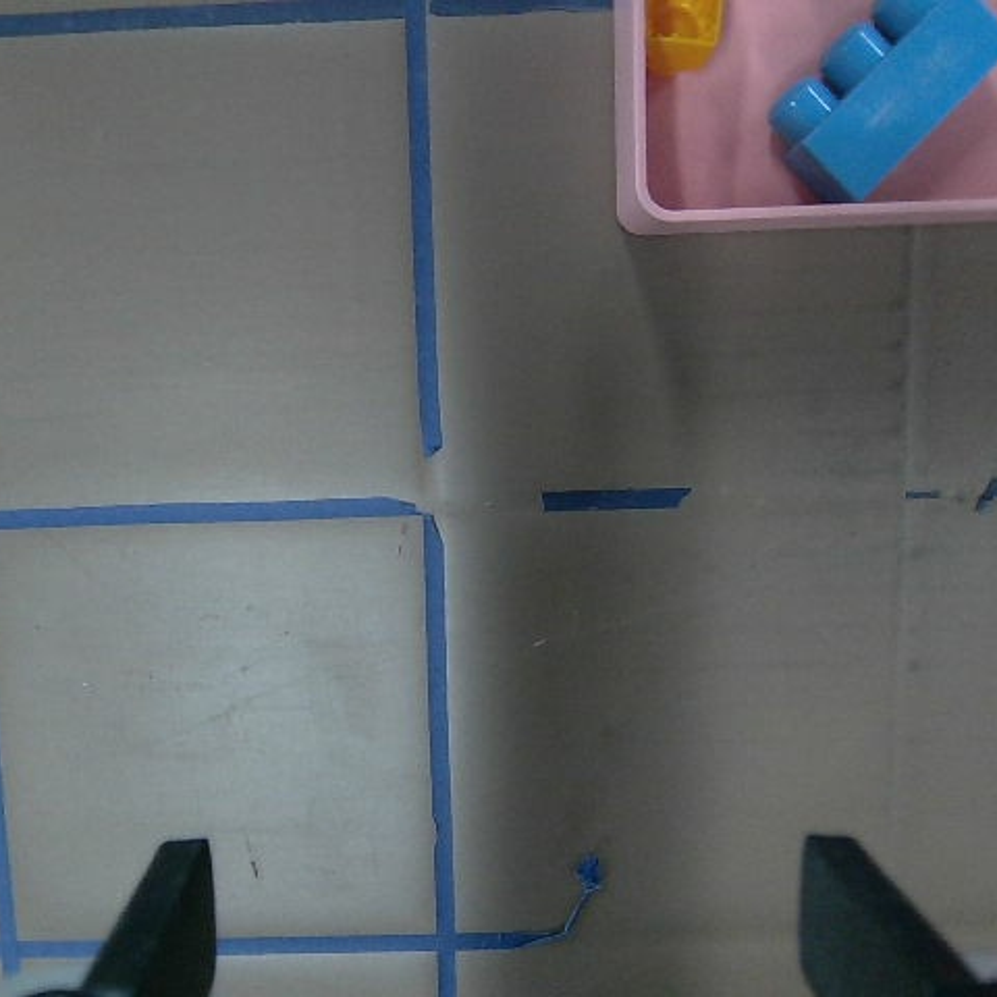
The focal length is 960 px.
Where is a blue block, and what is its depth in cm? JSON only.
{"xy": [900, 71], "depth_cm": 42.2}
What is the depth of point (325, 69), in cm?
46.2
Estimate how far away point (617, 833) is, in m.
0.511
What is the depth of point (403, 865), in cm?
51.6
